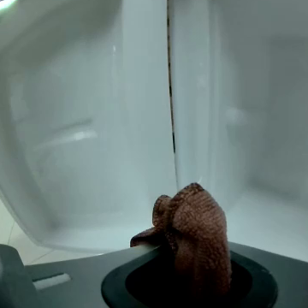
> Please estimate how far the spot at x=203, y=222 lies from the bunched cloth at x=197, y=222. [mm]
3
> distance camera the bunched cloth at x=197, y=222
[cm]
6.0
